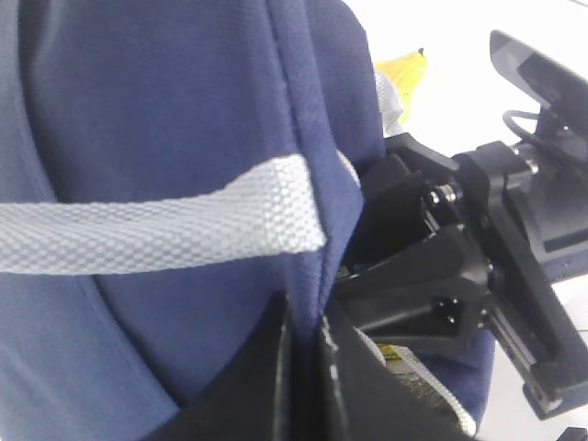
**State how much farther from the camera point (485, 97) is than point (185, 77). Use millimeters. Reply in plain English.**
Point (485, 97) sits deeper in the scene than point (185, 77), by 537 mm.

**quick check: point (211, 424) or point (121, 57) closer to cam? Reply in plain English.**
Looking at point (211, 424) and point (121, 57), the camera sits closer to point (211, 424).

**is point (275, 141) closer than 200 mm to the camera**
yes

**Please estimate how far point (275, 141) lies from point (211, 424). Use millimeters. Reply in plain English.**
In the real scene, point (275, 141) and point (211, 424) are separated by 60 mm, point to point.

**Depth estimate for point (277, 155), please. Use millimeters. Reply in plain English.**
The camera's distance to point (277, 155) comes out to 102 mm.

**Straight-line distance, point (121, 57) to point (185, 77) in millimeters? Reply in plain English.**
distance from point (121, 57) to point (185, 77) is roughly 20 mm

